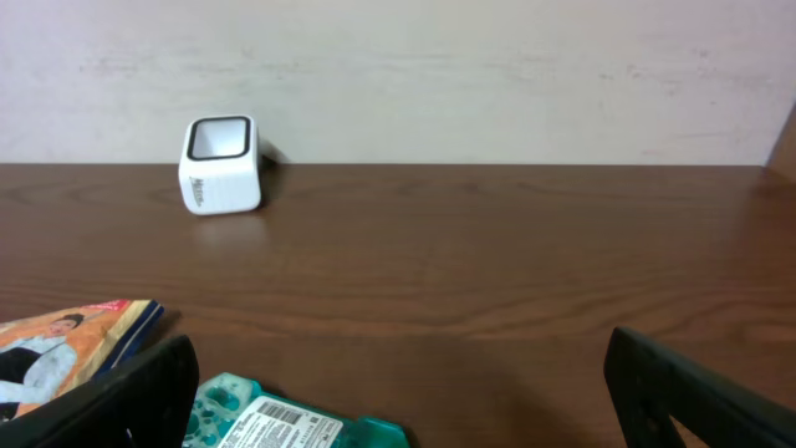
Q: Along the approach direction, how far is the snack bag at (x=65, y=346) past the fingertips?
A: 4.6 inches
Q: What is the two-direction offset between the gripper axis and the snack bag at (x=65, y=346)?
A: Left: 8.0 inches and down: 3.9 inches
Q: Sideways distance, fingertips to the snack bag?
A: Left: 8.0 inches
